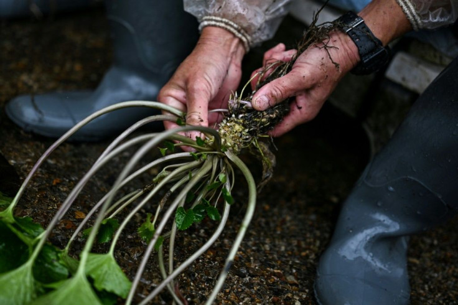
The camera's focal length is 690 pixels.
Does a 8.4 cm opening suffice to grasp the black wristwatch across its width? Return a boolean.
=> True
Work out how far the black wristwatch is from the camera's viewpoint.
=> 68.9 cm
